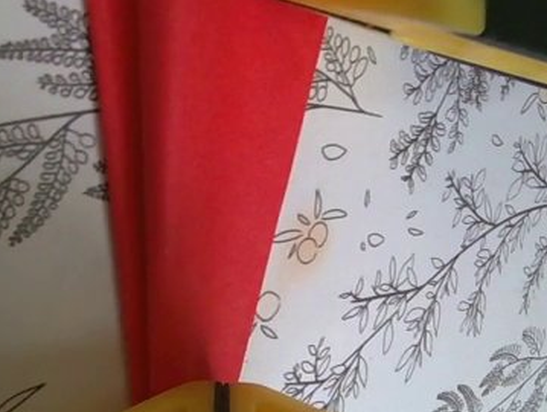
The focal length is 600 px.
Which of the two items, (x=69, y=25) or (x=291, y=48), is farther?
(x=291, y=48)

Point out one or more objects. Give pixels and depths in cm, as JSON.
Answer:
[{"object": "narrow layered strip", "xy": [189, 131], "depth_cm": 8.5}]

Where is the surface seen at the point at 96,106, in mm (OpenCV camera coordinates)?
(-24, -13, 77)

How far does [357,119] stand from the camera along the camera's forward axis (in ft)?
0.38

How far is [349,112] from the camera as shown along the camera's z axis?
11.4 cm

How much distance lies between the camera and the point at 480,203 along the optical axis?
153mm

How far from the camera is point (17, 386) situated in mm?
76

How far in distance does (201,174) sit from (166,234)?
10 mm

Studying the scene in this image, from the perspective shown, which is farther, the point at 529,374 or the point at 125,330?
the point at 529,374

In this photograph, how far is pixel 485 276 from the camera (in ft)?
0.53

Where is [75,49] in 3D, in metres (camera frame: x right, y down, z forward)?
(-0.026, -0.020, 0.074)

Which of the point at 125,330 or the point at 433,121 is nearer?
the point at 125,330

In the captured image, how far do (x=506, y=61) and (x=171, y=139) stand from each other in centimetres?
4.6

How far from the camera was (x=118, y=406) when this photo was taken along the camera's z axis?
8.8 cm

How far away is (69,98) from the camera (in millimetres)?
75

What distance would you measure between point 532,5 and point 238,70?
41 mm

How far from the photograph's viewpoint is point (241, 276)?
97mm

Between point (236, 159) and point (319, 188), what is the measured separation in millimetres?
23
